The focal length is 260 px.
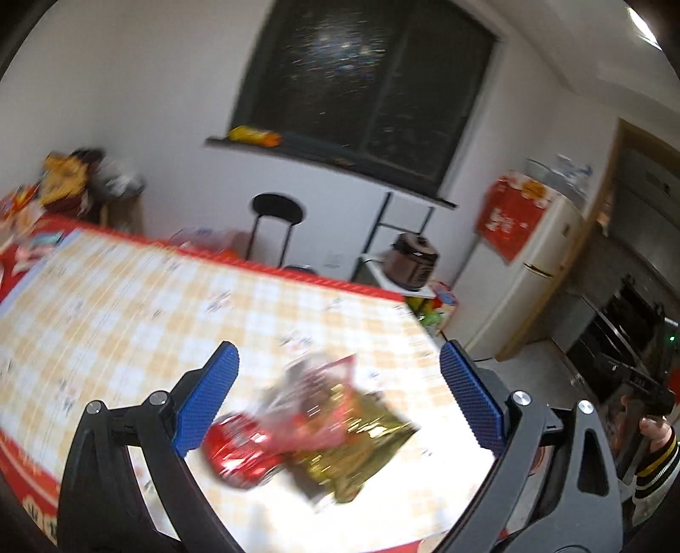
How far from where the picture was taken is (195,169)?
43.89 inches

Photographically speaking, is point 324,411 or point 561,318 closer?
point 324,411

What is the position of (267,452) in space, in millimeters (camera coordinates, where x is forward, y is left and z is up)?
(264, 91, -226)

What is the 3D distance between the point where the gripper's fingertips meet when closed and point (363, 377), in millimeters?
386

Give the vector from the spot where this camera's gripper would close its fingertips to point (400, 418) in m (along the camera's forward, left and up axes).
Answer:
(0.132, -0.070, -0.133)

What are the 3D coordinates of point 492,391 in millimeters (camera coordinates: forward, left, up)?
(73, -53, -41)

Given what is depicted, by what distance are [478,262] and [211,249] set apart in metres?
1.726

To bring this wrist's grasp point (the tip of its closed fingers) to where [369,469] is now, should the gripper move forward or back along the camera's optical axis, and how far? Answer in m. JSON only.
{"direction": "forward", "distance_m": 0.100}

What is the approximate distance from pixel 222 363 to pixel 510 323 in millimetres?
2023

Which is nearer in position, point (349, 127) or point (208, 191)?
point (208, 191)

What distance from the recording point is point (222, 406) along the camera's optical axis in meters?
0.334

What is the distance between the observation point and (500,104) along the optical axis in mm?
1261

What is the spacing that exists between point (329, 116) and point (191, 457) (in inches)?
59.52

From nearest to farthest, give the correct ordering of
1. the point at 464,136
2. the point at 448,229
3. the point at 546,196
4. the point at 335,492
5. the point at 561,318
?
the point at 335,492 < the point at 546,196 < the point at 464,136 < the point at 448,229 < the point at 561,318

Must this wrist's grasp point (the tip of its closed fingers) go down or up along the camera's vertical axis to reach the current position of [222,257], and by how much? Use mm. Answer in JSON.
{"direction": "up", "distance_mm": 74}

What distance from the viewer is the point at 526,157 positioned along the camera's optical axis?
1.538 meters

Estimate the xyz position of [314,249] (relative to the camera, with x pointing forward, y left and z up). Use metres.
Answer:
(1.605, 0.156, 0.140)

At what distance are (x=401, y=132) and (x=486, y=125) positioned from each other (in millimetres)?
614

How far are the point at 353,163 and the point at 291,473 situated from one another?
1.463 m

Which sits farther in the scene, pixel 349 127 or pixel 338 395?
pixel 349 127

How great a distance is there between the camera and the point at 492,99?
123.2 centimetres

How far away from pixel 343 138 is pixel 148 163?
109.6cm

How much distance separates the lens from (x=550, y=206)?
1.153m

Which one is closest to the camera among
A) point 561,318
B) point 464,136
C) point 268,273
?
point 268,273

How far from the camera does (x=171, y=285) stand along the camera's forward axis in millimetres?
494

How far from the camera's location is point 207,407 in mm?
78

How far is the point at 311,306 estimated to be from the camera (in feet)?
1.987
